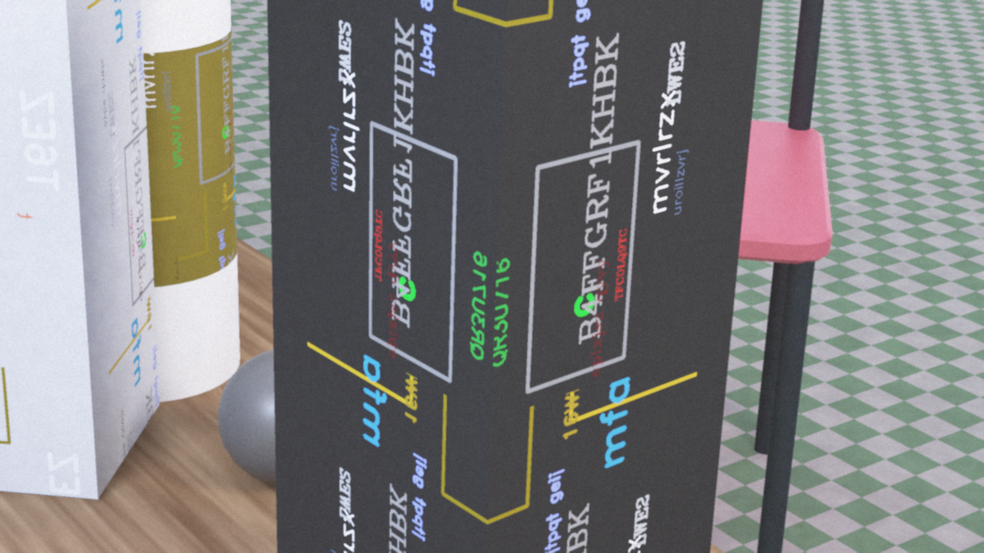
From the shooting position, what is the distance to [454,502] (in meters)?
0.329

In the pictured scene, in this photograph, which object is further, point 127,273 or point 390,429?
point 127,273

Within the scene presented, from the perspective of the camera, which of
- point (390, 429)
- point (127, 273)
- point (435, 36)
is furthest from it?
point (127, 273)

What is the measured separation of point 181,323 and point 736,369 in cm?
206.7

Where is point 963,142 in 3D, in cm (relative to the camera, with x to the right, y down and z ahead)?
(100.7, -28.7, 362.4)

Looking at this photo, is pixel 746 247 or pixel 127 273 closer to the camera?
pixel 127 273

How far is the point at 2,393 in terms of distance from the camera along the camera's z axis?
1.560ft

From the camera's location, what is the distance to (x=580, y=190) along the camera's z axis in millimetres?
310

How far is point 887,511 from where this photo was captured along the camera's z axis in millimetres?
2171

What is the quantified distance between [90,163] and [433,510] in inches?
6.84

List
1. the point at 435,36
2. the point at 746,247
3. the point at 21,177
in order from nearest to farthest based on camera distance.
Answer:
the point at 435,36 → the point at 21,177 → the point at 746,247

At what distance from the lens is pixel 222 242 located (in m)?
0.541

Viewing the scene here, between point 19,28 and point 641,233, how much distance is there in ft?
0.633

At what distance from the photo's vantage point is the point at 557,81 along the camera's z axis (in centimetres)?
29.7

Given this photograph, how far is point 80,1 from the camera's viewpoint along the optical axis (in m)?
0.440

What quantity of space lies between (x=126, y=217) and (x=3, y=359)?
5.4cm

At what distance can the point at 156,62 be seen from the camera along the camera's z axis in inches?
19.78

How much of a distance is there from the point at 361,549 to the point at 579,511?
5.1 centimetres

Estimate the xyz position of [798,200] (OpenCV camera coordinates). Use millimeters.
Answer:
(340, -84, 1883)

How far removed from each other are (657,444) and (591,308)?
1.66 inches

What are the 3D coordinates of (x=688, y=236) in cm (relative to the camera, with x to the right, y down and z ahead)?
(3.9, -0.8, 33.5)

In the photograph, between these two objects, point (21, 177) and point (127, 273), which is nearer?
point (21, 177)

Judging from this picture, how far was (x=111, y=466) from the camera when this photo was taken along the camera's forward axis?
1.627 ft
